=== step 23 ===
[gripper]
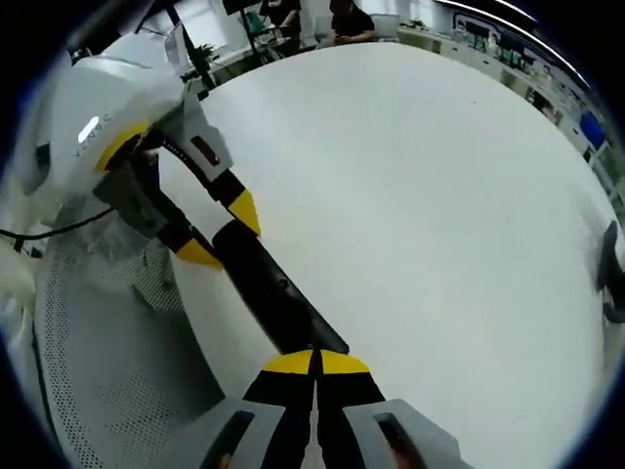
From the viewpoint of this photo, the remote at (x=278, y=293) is 15.3 cm away.
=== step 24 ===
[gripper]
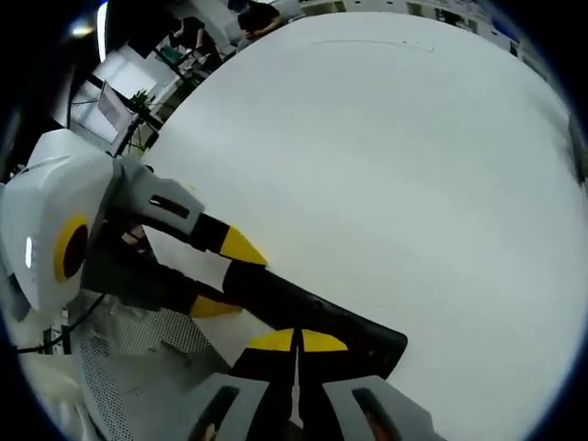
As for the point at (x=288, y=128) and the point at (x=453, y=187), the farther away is the point at (x=288, y=128).
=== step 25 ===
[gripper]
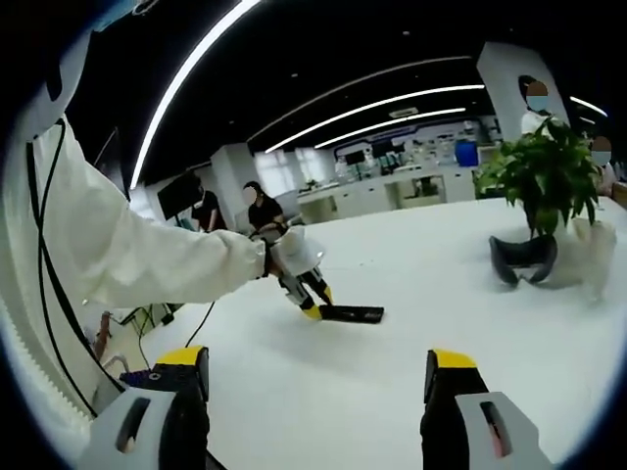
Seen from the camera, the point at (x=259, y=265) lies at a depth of 34.9 cm.
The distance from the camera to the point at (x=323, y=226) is 116.7 cm.
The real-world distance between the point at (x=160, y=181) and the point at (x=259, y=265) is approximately 423.8 cm.
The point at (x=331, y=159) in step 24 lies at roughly 16.8 cm from the camera.
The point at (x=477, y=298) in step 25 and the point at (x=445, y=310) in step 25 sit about 7.4 cm from each other.
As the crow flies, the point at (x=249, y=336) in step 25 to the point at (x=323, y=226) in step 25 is 82.5 cm.
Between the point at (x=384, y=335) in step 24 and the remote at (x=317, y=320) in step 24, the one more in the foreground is the point at (x=384, y=335) in step 24.
